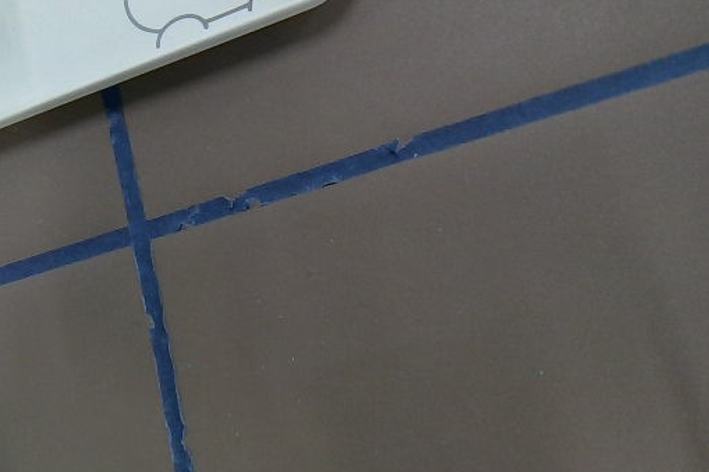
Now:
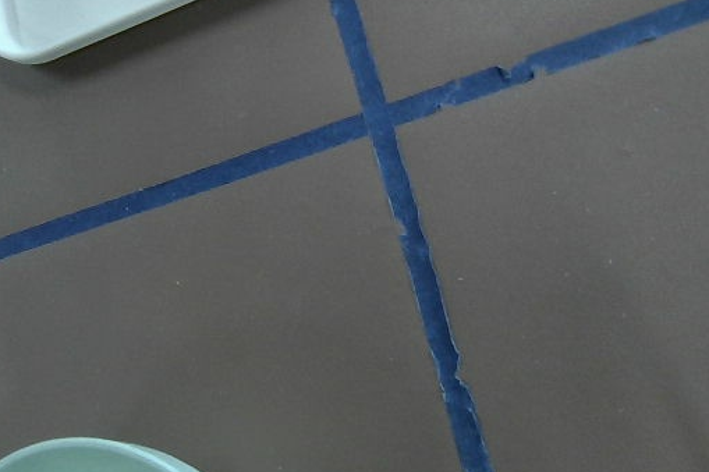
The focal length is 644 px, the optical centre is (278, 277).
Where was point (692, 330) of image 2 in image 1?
[345, 416]
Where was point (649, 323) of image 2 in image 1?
[316, 409]
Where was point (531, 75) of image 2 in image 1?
[248, 206]
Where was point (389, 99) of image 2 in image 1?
[147, 217]
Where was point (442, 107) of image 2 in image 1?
[184, 227]
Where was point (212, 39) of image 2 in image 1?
[23, 156]
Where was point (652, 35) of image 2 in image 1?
[334, 180]
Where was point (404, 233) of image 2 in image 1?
[152, 326]
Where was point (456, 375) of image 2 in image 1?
[181, 441]
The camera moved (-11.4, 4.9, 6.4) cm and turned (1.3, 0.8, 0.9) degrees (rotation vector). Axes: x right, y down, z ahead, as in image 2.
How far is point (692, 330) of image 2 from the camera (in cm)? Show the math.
Match in image 1: (345, 416)
Lens distortion: small
Corrected for the turn = (345, 416) rotated by (-1.3, -0.8, -0.9) degrees = (339, 430)
Shift in x = 339 − 692 = -353 px
Pixels from centre = 339 − 278 = 61 px
Depth = (focal length × move right − pixels from centre × move ahead) ÷ shift = (644 × (-11.4) − 61 × 6.4) ÷ (-353) = (-7341.6 − 390.4) ÷ (-353) = -7732 ÷ (-353) = 21.9 cm
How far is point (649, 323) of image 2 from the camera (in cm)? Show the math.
Match in image 1: (316, 409)
Lens distortion: small
Corrected for the turn = (316, 409) rotated by (-1.3, -0.8, -0.9) degrees = (309, 424)
Shift in x = 309 − 649 = -340 px
Pixels from centre = 309 − 278 = 31 px
Depth = (focal length × move right − pixels from centre × move ahead) ÷ shift = (644 × (-11.4) − 31 × 6.4) ÷ (-340) = (-7341.6 − 198.4) ÷ (-340) = -7540 ÷ (-340) = 22.2 cm
